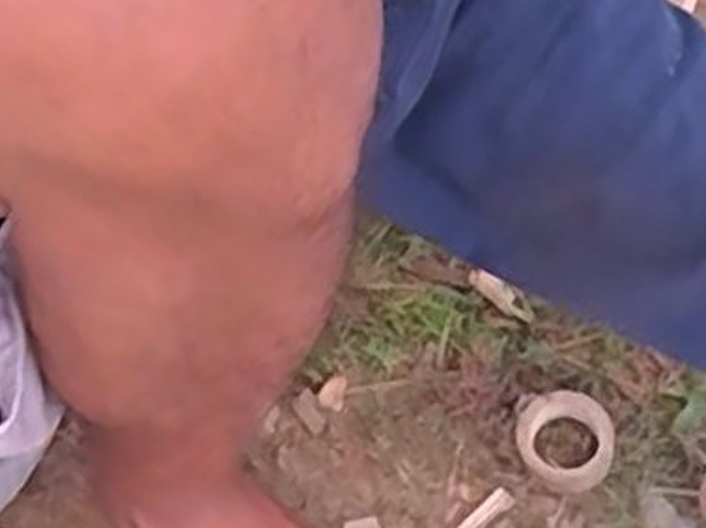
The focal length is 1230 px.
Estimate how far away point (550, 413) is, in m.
0.69
